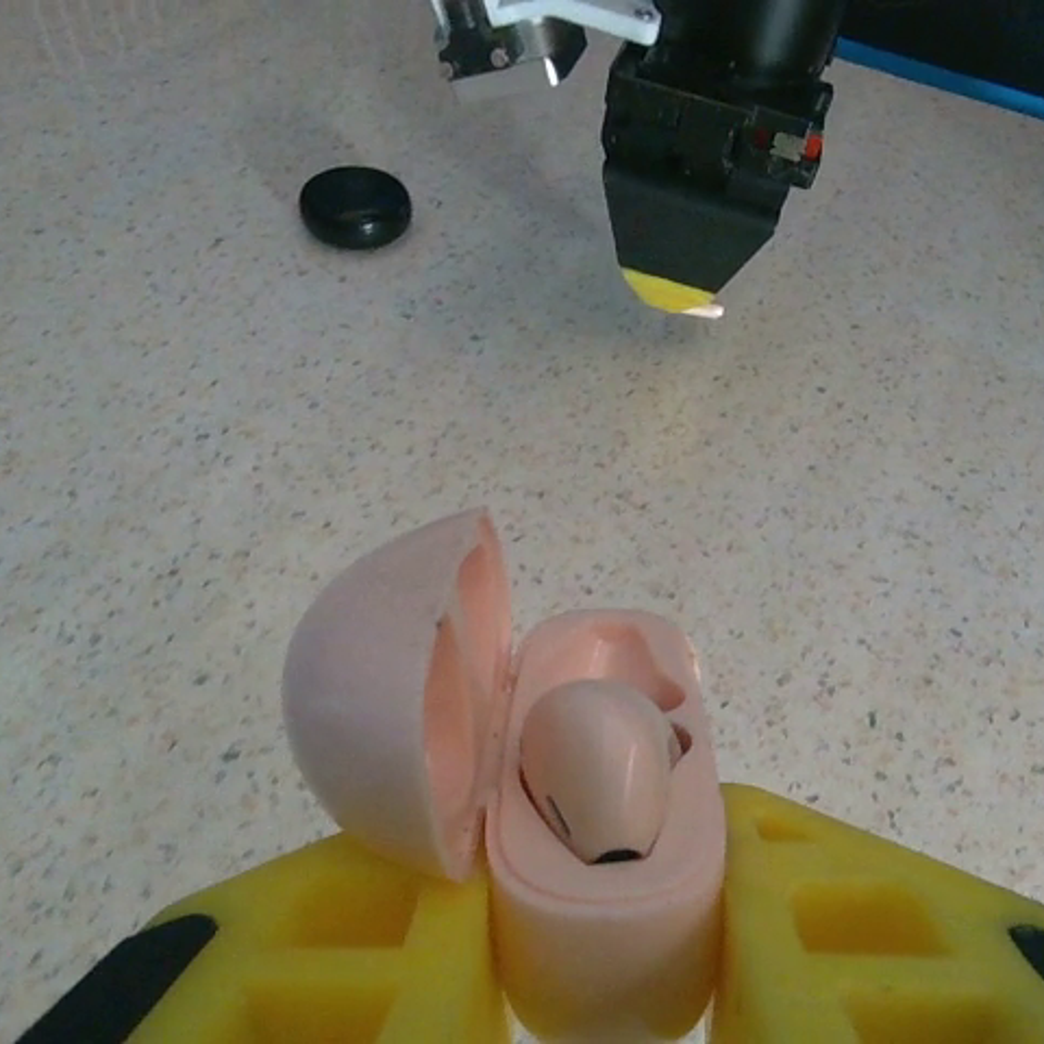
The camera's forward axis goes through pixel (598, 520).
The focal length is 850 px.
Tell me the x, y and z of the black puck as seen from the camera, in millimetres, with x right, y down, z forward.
-105, -135, 366
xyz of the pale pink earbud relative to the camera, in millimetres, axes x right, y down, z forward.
0, 20, 66
